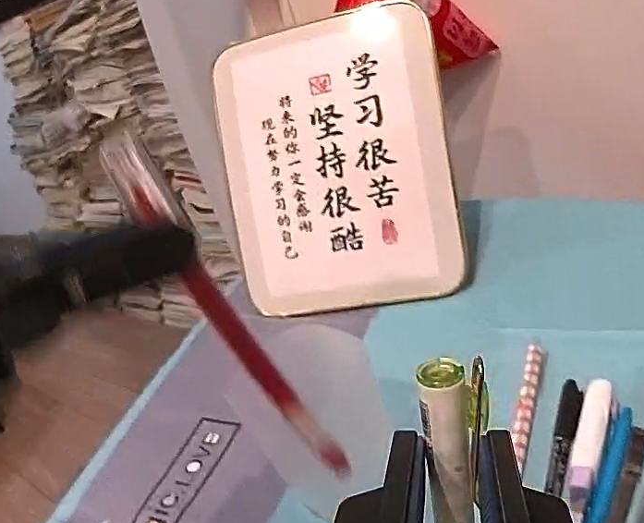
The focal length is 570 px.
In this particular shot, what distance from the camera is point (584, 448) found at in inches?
10.62

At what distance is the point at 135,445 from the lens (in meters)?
0.425

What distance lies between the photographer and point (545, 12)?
1.939 ft

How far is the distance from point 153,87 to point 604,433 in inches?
40.46

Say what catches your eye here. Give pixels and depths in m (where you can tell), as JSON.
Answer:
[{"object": "frosted plastic cup", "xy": [325, 398]}, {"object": "framed calligraphy sign", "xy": [342, 158], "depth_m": 0.460}, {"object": "yellow-green pen", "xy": [454, 501], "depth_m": 0.116}, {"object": "table", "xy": [573, 261], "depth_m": 0.437}, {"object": "red pen", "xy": [250, 345]}]

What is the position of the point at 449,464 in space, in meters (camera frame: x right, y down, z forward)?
(0.026, 0.043, 0.114)

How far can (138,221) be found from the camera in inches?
6.04

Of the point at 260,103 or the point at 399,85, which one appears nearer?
the point at 399,85

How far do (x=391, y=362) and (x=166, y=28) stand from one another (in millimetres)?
683

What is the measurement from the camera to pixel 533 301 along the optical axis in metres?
0.413

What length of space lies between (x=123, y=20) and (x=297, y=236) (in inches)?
30.19

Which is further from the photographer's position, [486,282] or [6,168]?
[6,168]

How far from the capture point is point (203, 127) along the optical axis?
0.916 m

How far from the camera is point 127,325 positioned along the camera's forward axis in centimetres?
167.4

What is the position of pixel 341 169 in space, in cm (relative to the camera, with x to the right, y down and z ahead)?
(1.5, -7.5, 46.1)

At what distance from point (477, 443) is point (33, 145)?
1.656 m

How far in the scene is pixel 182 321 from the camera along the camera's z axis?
5.061ft

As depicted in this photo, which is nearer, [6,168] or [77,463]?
[77,463]
